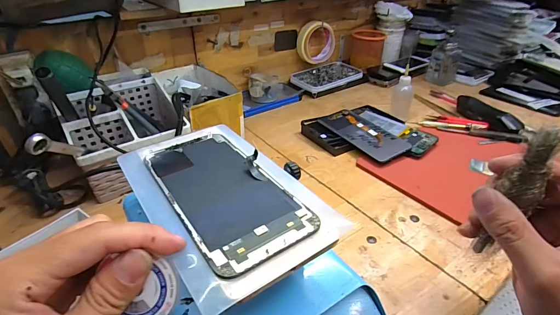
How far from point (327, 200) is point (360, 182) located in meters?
0.065

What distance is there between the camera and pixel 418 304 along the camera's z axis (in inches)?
12.17

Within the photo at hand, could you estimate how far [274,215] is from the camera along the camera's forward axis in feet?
0.712

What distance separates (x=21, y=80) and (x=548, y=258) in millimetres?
569

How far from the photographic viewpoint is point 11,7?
1.387 feet

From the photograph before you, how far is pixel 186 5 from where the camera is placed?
0.462 metres

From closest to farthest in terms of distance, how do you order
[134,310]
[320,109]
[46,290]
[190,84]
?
1. [46,290]
2. [134,310]
3. [190,84]
4. [320,109]

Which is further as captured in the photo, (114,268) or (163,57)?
(163,57)

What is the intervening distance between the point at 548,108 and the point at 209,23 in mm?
676

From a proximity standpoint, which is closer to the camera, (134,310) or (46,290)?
(46,290)

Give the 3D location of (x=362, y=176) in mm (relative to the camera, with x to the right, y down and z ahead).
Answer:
(124, 29, 482)

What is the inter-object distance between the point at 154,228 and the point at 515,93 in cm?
79.1

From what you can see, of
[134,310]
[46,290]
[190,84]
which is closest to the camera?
[46,290]

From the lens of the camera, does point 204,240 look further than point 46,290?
Yes

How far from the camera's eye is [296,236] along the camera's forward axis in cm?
20.0

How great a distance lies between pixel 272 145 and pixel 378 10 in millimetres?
506

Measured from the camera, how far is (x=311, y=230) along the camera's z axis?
0.671 feet

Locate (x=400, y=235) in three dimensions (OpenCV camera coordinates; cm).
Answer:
(14.5, 9.4, 38.6)

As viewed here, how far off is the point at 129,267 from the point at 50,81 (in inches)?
12.73

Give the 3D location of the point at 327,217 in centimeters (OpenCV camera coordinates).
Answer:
(3.3, 4.0, 21.8)

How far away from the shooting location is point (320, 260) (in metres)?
0.252

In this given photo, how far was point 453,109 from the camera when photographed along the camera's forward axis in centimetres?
63.9

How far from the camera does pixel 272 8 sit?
2.146 feet
